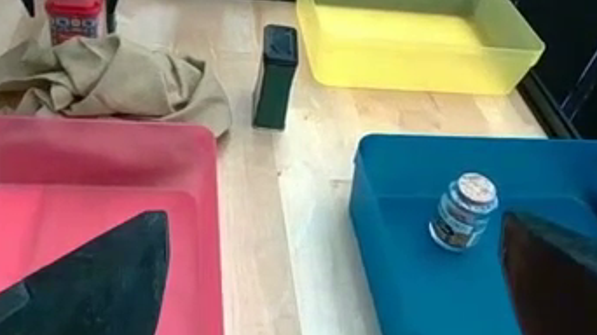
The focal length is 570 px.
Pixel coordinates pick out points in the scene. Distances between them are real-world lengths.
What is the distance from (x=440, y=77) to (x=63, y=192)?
399mm

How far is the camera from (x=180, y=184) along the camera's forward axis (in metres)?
0.463

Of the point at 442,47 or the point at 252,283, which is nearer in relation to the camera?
the point at 252,283

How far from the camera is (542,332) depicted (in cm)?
9.4

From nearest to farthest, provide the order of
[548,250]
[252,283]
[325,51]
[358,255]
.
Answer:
1. [548,250]
2. [252,283]
3. [358,255]
4. [325,51]

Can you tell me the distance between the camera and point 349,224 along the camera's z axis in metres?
0.476

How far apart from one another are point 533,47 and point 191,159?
1.317 feet

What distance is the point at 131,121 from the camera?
46.3 cm

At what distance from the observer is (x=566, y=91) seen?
1680 mm

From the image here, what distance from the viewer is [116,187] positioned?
0.455 metres

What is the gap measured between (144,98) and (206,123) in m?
0.060

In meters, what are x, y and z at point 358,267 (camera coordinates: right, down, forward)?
(0.046, 0.078, 0.448)

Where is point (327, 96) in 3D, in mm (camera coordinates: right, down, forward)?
(30, -75, 593)

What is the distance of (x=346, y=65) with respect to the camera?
0.586m

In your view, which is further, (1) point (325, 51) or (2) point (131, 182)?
(1) point (325, 51)

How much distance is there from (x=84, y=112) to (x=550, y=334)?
0.414 metres

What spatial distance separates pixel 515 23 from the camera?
65.5cm

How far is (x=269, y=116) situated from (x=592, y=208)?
1.027ft

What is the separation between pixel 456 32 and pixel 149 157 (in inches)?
18.50

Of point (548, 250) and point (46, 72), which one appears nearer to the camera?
point (548, 250)

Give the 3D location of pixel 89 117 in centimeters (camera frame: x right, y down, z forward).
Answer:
(-17.0, -4.1, 45.1)

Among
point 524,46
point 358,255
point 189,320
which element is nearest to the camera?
point 189,320

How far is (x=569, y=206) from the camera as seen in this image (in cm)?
53.6
